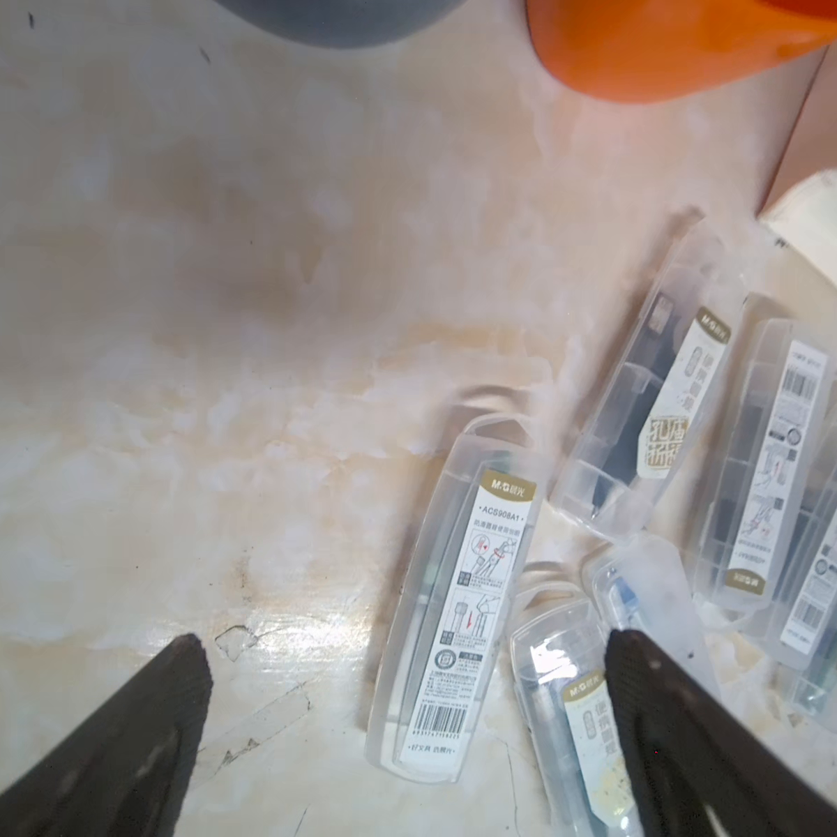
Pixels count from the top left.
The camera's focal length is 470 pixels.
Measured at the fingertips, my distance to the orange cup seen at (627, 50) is 0.190 meters.
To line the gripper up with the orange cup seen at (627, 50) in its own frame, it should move 0.076 meters to the right and 0.116 meters up.
